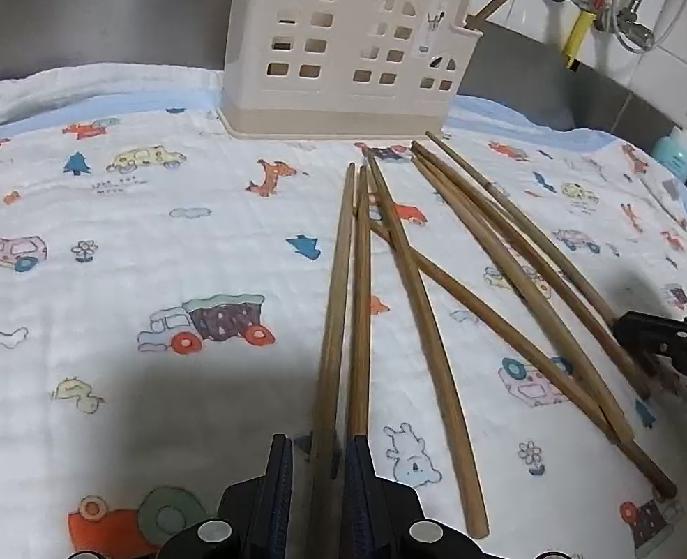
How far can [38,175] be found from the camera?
213mm

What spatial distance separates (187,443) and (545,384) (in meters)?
0.161

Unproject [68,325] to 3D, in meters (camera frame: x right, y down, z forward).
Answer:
(-0.111, 0.015, 0.148)

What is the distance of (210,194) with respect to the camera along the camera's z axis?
228 millimetres

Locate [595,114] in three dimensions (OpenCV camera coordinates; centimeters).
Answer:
(40.8, -28.2, 57.6)

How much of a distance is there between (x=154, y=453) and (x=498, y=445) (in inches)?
5.14

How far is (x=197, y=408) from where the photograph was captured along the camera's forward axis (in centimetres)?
13.8

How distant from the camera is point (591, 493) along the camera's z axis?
14.8cm

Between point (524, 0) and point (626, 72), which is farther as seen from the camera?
point (626, 72)

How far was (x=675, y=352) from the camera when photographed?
0.186 m

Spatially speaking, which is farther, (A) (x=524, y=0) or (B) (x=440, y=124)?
(A) (x=524, y=0)

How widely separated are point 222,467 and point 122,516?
0.123ft

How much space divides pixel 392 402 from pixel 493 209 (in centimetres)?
17.4

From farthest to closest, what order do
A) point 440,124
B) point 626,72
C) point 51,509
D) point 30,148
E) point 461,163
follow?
1. point 626,72
2. point 440,124
3. point 461,163
4. point 30,148
5. point 51,509

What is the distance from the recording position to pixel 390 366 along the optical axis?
17.3cm

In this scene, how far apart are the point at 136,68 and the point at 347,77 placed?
17.9 centimetres

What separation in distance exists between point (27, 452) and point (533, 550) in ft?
0.609

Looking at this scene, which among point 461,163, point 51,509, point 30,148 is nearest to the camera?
point 51,509

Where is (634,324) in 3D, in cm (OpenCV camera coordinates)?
(17.5, 2.0, 21.5)

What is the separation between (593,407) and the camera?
18.0 cm

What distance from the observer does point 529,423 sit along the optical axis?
0.168m

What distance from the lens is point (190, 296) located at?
0.174 m

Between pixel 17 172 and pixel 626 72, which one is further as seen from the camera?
pixel 626 72
